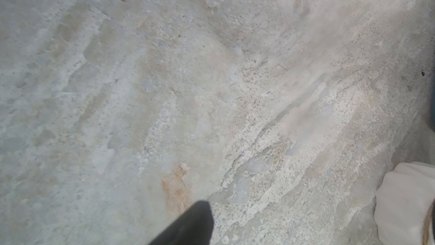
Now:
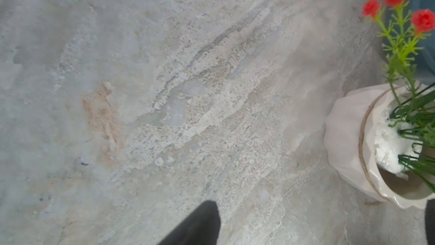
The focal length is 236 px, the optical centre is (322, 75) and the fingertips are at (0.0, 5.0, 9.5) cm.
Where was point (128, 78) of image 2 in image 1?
[201, 158]
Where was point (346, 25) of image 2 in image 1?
[395, 94]
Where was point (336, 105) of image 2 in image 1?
[386, 178]
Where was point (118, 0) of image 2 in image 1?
[194, 83]
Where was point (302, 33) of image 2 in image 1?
[355, 105]
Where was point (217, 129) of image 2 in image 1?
[277, 206]
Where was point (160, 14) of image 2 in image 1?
[230, 95]
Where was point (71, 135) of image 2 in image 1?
[152, 216]
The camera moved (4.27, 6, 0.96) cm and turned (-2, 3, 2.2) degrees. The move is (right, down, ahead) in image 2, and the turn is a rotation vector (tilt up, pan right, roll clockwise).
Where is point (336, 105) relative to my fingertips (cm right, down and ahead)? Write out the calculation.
Match in image 1: (386, 178)
Lens distortion: small
Without the rotation = (386, 178) rotated by (2, -3, -2.2) degrees = (376, 165)
Disparity in y = 165 - 105 = 60 px
Pixels from centre = 165 - 75 = 90 px
Depth = (focal length * move down - pixels from centre * move ahead) / disparity = (236 * 6 - 90 * 0.96) / 60 = (1416 - 86.4) / 60 = 1329.6 / 60 = 22.2 cm
Right of the camera: about 1.4 cm
Down from the camera: about 2.6 cm
Offset = (right, down, depth) - fingertips = (1.4, 2.6, 22.2) - (0.0, 5.0, 9.5) = (1.4, -2.4, 12.7) cm
Between the fingers? no
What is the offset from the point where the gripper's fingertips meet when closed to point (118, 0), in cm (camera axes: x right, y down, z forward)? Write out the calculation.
Match in image 1: (194, 83)
Lens distortion: small
Without the rotation = (194, 83) rotated by (2, -3, -2.2) degrees = (178, 80)
Disparity in y = 80 - 0 = 80 px
Pixels from centre = 80 - 75 = 5 px
Depth = (focal length * move down - pixels from centre * move ahead) / disparity = (236 * 6 - 5 * 0.96) / 80 = (1416 - 4.8) / 80 = 1411.2 / 80 = 17.6 cm
Right of the camera: about -15.2 cm
Down from the camera: about -5.2 cm
Offset = (right, down, depth) - fingertips = (-15.2, -5.2, 17.6) - (0.0, 5.0, 9.5) = (-15.2, -10.2, 8.1) cm
Between the fingers? no
